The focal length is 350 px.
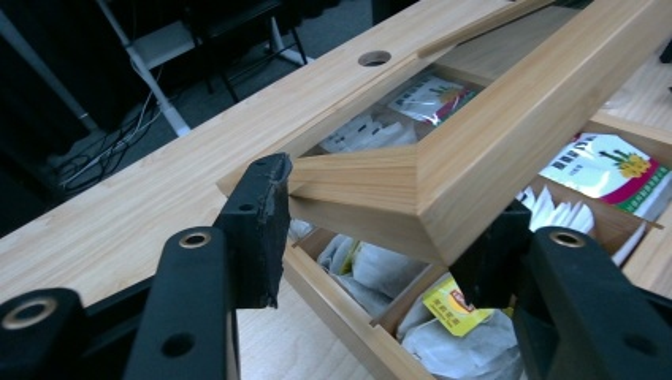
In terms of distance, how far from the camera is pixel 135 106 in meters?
2.006

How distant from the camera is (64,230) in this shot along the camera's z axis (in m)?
0.381

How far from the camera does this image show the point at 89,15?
5.416 ft

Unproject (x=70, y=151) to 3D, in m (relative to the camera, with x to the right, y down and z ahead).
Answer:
(-1.425, -0.210, 1.828)

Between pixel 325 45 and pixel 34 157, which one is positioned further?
pixel 325 45

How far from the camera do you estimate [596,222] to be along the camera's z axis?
19.3 centimetres

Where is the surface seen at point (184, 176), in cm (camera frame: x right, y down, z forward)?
(-17.9, -1.6, 40.6)

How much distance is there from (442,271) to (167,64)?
2.166 metres

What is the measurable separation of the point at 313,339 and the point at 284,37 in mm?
2358

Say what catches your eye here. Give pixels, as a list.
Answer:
- lid (476, 135)

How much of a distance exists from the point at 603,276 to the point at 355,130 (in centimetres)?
24.8

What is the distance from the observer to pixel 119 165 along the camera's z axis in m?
1.648

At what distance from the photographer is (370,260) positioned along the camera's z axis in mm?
210

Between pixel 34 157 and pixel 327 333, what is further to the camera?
pixel 34 157

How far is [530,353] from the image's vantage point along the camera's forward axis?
0.069 meters

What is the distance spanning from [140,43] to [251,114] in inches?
63.61

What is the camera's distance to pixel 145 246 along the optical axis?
1.119 feet

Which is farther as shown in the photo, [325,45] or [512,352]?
[325,45]
